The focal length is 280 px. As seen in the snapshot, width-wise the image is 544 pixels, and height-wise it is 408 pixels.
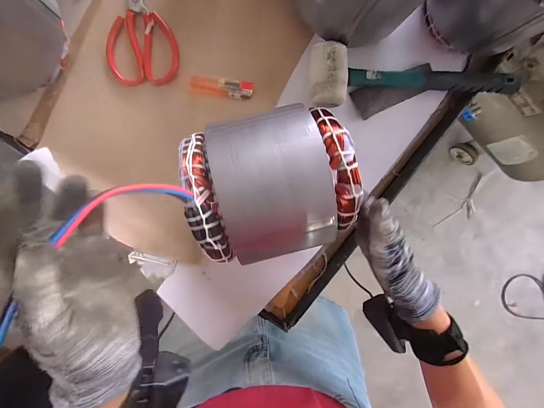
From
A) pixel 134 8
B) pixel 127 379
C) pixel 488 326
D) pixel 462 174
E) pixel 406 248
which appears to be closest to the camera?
pixel 127 379

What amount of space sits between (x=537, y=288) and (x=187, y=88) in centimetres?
185.9

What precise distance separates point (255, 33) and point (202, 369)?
47.8 centimetres

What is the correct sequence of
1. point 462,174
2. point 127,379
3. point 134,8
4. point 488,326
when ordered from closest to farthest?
point 127,379 → point 134,8 → point 462,174 → point 488,326

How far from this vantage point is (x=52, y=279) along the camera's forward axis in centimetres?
16.7

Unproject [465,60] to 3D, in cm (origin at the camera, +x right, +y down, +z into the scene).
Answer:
(27.0, -20.0, 38.9)

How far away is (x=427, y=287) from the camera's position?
28.4 cm

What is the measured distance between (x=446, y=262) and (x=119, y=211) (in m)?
1.50

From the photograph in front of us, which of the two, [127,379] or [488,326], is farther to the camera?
[488,326]

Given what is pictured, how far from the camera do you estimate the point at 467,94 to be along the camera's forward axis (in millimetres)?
385

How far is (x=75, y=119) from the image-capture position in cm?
36.5

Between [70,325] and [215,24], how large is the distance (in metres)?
0.38

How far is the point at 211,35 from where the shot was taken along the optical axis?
381 millimetres

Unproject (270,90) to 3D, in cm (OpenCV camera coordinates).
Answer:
(-0.2, -15.5, 38.6)

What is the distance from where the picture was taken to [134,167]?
0.38 m

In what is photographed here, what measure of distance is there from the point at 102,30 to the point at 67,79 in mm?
77

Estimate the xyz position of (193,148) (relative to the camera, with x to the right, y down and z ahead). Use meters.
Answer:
(-0.073, -0.051, 0.261)

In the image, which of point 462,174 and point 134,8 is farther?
point 462,174

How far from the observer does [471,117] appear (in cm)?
92.4

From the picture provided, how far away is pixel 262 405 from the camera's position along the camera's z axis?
0.969 ft

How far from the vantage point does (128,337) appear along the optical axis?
218 mm

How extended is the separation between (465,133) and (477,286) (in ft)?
2.56

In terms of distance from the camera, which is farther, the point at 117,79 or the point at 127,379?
the point at 117,79
